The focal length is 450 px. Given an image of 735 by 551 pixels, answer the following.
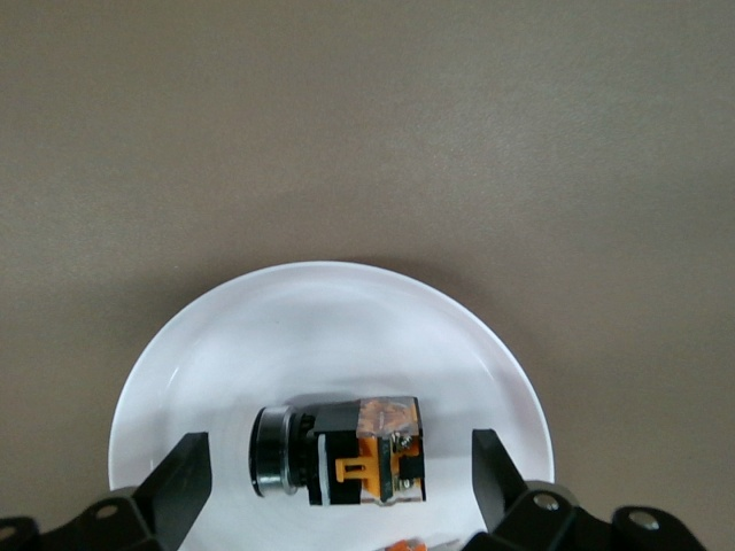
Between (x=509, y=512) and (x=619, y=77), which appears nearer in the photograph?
(x=509, y=512)

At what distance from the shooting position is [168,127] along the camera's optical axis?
0.189 meters

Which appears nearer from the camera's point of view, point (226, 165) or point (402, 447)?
point (402, 447)

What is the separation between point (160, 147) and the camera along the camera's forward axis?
0.623ft

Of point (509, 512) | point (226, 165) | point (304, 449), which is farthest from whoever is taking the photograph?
point (226, 165)

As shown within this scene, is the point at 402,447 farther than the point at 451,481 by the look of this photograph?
No

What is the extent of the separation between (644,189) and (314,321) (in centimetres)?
14.8

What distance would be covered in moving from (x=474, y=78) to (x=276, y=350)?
141 millimetres

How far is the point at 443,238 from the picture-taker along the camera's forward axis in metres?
0.189

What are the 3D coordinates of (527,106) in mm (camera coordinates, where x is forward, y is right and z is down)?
(181, 64, -70)

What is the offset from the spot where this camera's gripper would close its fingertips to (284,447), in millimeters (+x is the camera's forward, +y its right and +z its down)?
(6, -22, 5)

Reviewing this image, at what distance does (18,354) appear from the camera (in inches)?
8.06

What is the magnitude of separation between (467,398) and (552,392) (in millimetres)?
39

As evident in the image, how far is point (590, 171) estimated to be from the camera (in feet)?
0.599

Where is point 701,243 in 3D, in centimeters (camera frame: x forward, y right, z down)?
(18.4, 13.8, -1.4)

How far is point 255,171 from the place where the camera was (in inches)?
7.45

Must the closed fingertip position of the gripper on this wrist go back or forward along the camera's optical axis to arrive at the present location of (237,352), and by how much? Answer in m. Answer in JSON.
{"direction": "forward", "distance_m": 0.029}

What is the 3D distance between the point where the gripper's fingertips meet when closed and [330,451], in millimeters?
7

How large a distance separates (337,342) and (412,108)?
0.103m

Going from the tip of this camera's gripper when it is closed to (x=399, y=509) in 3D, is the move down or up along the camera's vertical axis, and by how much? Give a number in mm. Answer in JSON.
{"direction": "down", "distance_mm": 45}

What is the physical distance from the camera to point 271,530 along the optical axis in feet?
0.667

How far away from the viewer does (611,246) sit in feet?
0.609

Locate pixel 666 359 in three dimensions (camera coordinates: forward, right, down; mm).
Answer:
(190, 128, 36)

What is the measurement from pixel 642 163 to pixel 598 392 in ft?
0.324

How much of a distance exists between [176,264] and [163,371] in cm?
4.7

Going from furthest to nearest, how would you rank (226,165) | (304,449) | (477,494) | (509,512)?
(226,165), (304,449), (477,494), (509,512)

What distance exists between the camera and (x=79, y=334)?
202mm
